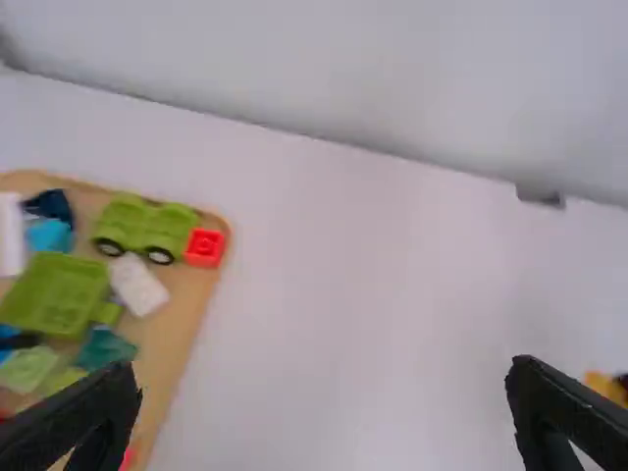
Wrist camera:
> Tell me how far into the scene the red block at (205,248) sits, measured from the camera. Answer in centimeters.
I'd say 37.3 centimeters.
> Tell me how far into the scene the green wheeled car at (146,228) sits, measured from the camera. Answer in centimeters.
I'd say 37.5 centimeters.
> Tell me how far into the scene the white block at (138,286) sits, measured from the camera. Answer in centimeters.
I'd say 35.1 centimeters.
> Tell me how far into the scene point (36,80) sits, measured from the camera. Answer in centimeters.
I'd say 51.9 centimeters.
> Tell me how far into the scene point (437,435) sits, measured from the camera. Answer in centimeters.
I'd say 32.5 centimeters.
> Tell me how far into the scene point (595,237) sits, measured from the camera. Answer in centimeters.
I'd say 48.2 centimeters.
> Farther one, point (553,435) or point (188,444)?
Point (188,444), it's more distant.
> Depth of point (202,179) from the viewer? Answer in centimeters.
45.5 centimeters or so.
